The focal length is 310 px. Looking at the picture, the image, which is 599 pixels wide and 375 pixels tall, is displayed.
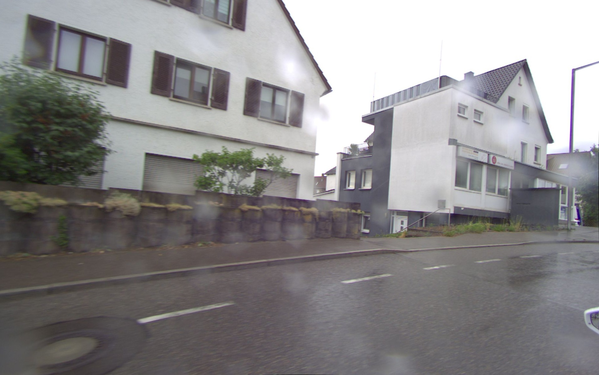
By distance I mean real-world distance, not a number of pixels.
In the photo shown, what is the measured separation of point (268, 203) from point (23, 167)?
491 cm

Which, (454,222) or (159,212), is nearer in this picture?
(159,212)

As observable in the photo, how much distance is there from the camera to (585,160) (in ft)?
114

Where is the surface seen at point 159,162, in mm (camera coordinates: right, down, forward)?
(-4493, -827, 9727)

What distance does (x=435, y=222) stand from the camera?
14278mm

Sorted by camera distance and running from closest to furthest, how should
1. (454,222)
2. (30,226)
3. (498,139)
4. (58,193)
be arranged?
(30,226) → (58,193) → (454,222) → (498,139)

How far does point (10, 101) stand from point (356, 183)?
739 inches

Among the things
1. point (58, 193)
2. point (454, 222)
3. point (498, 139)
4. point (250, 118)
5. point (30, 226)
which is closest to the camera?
point (30, 226)

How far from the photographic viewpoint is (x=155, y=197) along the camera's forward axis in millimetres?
6726

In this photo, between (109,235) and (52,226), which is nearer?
(52,226)

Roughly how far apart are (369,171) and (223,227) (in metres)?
19.8

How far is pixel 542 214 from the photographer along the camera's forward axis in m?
16.3

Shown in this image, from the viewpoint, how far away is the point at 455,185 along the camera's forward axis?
52.0 ft

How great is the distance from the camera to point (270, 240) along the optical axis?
302 inches

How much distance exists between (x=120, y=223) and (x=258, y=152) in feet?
19.2

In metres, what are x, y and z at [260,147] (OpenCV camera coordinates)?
(-1.50, -1.50, 11.24)

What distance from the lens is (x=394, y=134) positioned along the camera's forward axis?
19.0 meters

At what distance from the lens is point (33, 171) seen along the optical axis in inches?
232

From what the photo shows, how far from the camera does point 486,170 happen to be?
17.4 m

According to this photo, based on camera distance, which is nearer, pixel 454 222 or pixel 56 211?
pixel 56 211

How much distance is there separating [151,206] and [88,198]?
1.15m

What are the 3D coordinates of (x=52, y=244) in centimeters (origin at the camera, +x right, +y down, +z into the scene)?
(-448, 94, 553)

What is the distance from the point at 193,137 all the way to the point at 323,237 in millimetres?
5350
